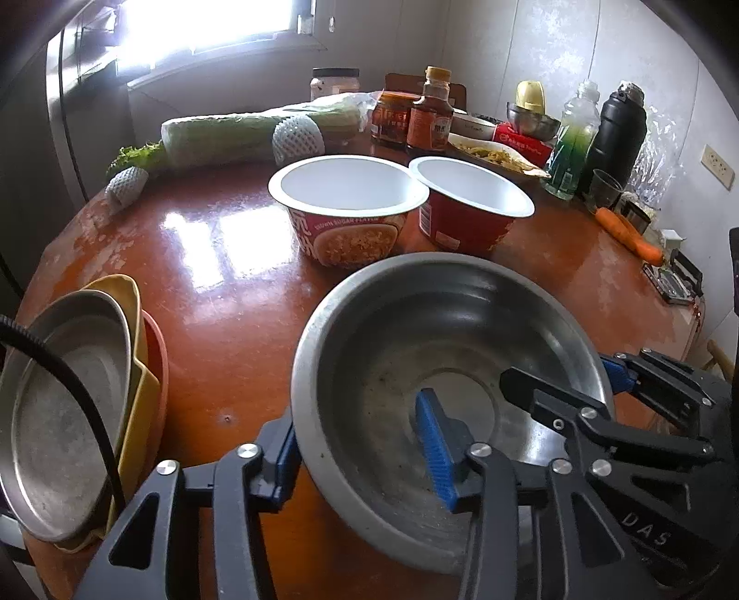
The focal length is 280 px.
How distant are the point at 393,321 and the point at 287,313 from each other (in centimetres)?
6.7

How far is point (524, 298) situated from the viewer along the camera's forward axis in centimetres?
13.9

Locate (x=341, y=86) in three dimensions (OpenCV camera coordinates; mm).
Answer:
(-48, -452, 401)

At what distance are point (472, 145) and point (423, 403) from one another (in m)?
0.493

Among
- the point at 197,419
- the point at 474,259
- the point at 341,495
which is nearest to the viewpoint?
the point at 341,495

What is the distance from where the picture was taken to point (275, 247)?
0.208 meters

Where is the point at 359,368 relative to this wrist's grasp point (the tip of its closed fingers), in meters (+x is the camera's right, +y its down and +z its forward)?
(-0.003, -0.013, 0.001)

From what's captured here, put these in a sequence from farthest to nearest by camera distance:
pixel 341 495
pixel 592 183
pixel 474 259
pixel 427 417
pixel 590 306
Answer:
pixel 592 183
pixel 590 306
pixel 474 259
pixel 427 417
pixel 341 495

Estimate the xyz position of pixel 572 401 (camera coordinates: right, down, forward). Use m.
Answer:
(0.090, 0.035, 0.097)

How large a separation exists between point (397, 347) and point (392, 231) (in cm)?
7.7

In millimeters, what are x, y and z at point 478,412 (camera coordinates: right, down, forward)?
(59, 48, 136)

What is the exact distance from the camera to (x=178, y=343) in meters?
0.147

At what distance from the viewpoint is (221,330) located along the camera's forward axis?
0.156 m

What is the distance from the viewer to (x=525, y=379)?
0.112 metres

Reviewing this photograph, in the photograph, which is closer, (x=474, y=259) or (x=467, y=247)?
(x=474, y=259)

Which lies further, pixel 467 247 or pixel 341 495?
pixel 467 247

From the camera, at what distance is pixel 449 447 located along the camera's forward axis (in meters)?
0.079

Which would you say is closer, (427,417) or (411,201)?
(427,417)

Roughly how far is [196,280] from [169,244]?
0.075 metres

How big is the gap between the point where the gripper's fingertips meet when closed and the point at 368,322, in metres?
0.035

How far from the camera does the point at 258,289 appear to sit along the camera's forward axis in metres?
0.179

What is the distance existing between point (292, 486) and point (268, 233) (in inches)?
7.86

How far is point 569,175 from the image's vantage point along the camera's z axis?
13.13 inches

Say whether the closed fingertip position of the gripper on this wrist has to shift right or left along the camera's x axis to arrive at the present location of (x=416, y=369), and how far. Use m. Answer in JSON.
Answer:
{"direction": "right", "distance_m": 0.027}

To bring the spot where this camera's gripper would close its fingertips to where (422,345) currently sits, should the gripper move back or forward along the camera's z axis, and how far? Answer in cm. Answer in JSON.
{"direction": "forward", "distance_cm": 2.1}

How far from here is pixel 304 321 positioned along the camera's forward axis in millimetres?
166

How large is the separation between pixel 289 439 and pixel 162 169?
16.41 inches
